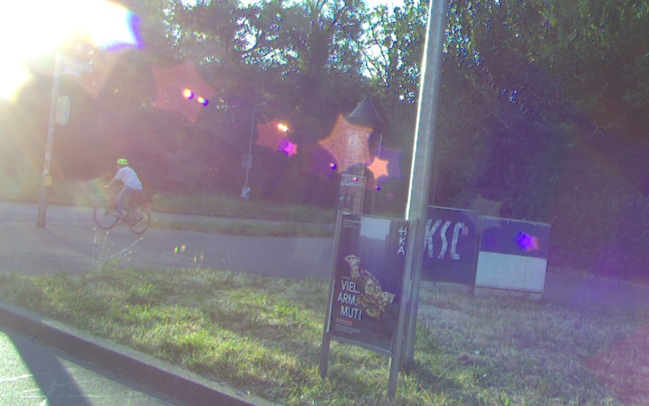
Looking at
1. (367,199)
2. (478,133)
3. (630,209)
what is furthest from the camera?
(367,199)

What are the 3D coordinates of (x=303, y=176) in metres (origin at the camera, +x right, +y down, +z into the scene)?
(-1.80, -2.37, 57.85)

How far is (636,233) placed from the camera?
13.7 m

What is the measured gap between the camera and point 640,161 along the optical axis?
13632mm

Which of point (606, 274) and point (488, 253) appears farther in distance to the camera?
point (606, 274)

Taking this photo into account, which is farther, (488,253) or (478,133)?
(478,133)

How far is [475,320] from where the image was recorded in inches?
259

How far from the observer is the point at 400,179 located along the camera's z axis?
6394cm

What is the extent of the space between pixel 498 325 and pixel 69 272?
556cm

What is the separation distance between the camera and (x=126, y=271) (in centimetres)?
887

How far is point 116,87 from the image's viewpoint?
132 feet

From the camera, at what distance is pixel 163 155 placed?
45.8 metres

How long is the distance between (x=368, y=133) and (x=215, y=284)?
50.7 ft

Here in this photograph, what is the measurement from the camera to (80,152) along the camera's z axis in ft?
142

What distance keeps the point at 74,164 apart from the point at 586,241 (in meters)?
42.4

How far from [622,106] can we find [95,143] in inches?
1421

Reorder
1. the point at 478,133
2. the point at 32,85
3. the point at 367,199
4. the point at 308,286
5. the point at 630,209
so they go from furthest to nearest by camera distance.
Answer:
the point at 32,85, the point at 367,199, the point at 478,133, the point at 630,209, the point at 308,286

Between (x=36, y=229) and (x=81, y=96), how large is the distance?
27262 millimetres

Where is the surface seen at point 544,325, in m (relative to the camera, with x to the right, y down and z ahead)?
(2.59, 1.40, 6.65)

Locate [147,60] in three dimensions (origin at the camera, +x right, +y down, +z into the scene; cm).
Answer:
(-1201, -951, 4420)

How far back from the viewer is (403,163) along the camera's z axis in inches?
2549

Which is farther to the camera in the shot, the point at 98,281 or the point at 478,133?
the point at 478,133

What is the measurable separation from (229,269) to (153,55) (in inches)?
1492
